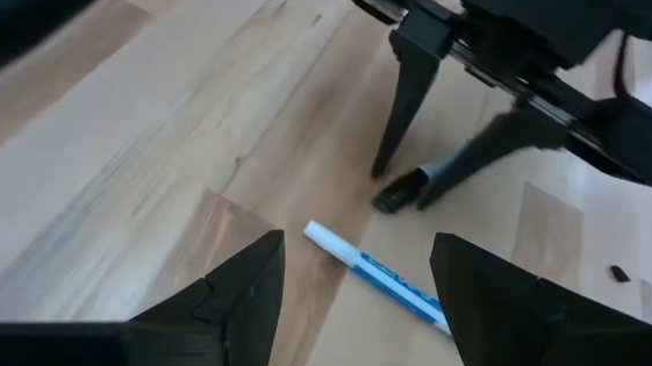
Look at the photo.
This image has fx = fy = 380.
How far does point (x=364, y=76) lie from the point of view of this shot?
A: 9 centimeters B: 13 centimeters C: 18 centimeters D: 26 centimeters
D
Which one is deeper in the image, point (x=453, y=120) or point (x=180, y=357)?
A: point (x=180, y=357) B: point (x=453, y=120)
B
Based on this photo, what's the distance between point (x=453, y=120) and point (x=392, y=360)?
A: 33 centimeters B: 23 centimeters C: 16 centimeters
C
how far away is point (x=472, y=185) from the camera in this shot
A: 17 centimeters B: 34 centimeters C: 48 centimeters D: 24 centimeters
D
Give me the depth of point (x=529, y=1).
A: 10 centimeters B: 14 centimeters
B
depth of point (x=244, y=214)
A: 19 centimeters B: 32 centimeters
A
